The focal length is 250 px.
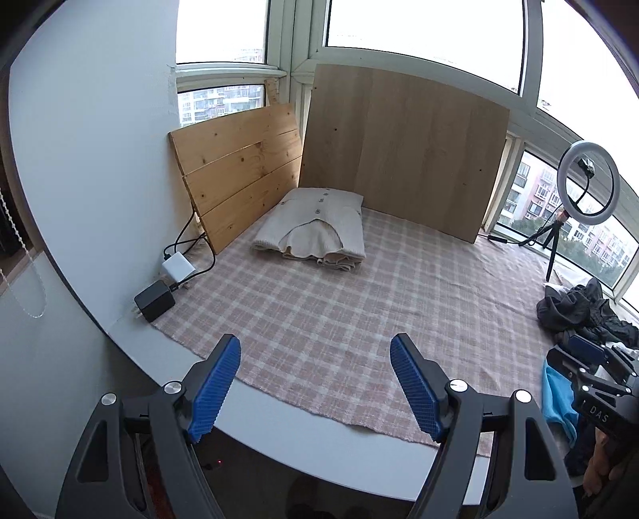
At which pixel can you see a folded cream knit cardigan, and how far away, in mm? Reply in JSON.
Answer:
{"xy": [315, 231], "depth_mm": 441}

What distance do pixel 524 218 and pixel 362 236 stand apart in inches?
23.48

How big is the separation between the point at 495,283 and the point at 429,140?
35.1 cm

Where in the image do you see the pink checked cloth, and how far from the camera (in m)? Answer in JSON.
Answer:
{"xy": [359, 311], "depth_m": 0.345}

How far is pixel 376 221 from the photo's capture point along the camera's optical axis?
0.535m

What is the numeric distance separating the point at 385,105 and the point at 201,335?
59.7 centimetres

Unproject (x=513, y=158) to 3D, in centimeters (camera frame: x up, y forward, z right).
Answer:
(30.5, 45.5, 53.8)

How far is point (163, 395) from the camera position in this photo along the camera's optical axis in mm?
62

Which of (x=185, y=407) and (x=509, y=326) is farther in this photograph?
(x=509, y=326)

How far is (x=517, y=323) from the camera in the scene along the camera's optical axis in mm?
329

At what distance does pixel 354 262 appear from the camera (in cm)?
42.6

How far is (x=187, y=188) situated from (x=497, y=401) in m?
0.464

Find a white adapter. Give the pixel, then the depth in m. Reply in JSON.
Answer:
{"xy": [177, 268], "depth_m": 0.346}

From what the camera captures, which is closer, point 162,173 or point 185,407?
point 185,407

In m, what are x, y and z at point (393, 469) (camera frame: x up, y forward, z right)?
(-0.203, 0.179, 0.079)

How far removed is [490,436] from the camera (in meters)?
0.199

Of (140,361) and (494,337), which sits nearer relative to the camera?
(140,361)

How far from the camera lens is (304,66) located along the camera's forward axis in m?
0.492

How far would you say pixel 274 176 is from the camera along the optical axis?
578 millimetres

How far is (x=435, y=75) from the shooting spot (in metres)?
0.383
